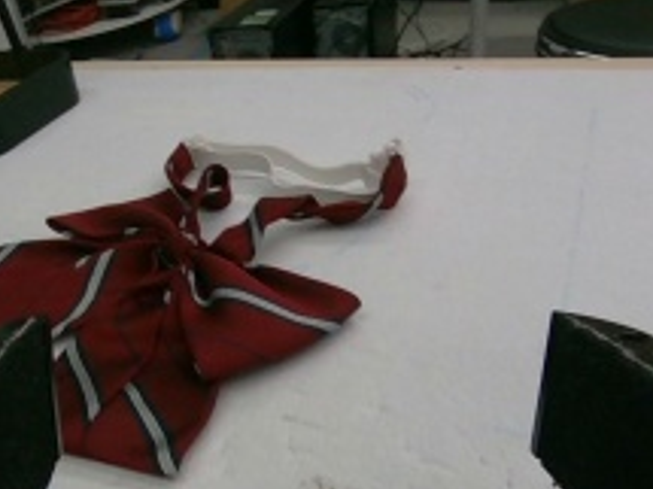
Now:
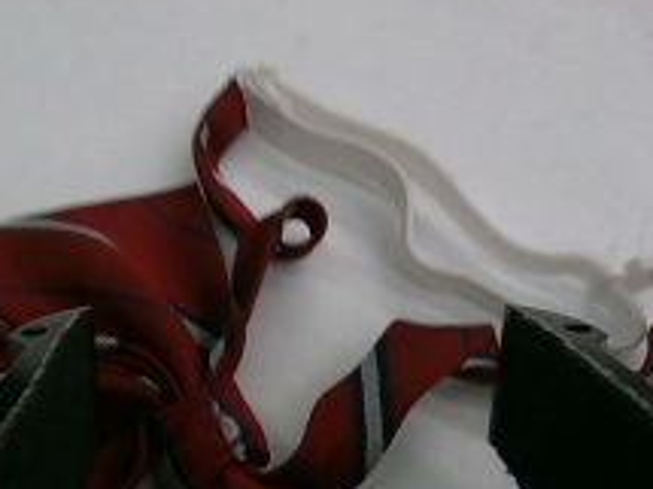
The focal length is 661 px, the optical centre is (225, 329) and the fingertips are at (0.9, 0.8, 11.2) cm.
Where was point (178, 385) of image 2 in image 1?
[163, 237]
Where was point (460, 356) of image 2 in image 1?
[289, 201]
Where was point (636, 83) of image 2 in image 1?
[400, 110]
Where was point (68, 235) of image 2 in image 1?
[111, 207]
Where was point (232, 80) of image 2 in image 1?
[181, 144]
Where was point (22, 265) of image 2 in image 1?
[91, 220]
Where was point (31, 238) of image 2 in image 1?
[94, 211]
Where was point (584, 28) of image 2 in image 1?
[372, 95]
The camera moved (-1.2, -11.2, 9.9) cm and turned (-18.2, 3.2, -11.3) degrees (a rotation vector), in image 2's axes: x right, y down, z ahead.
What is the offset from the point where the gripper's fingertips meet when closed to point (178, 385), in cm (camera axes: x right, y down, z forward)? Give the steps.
Match in image 1: (163, 237)
Lens distortion: small
Corrected for the turn = (163, 237) rotated by (18.2, -3.2, 11.3) degrees = (161, -11)
Shift in y = -11 − 385 = -396 px
Pixels from centre = -11 − 329 = -340 px
Depth = (focal length × move down − pixels from centre × move ahead) ÷ shift = (661 × (-11.2) − (-340) × 9.9) ÷ (-396) = (-7403.2 − (-3366)) ÷ (-396) = -4037.2 ÷ (-396) = 10.2 cm
Right of the camera = (x − centre x) × depth ÷ focal length = (178 − 225) × 10.2 ÷ 661 = -0.7 cm
Down from the camera = (y − centre y) × depth ÷ focal length = (385 − 329) × 10.2 ÷ 661 = 0.9 cm
From the fingertips = (right, down, depth) − fingertips = (-0.7, 0.9, 10.2) − (0.9, 0.8, 11.2) = (-1.6, 0.1, -1.0) cm
Between the fingers? yes
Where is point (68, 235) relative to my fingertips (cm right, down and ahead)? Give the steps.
Match in image 1: (111, 207)
Lens distortion: small
Corrected for the turn = (111, 207) rotated by (18.2, -3.2, 11.3) degrees = (108, -62)
Shift in y = -62 − 235 = -297 px
Pixels from centre = -62 − 329 = -391 px
Depth = (focal length × move down − pixels from centre × move ahead) ÷ shift = (661 × (-11.2) − (-391) × 9.9) ÷ (-297) = (-7403.2 − (-3870.9)) ÷ (-297) = -3532.3 ÷ (-297) = 11.9 cm
Right of the camera = (x − centre x) × depth ÷ focal length = (68 − 225) × 11.9 ÷ 661 = -2.8 cm
Down from the camera = (y − centre y) × depth ÷ focal length = (235 − 329) × 11.9 ÷ 661 = -1.7 cm
From the fingertips = (right, down, depth) − fingertips = (-2.8, -1.7, 11.9) − (0.9, 0.8, 11.2) = (-3.7, -2.5, 0.7) cm
Between the fingers? no
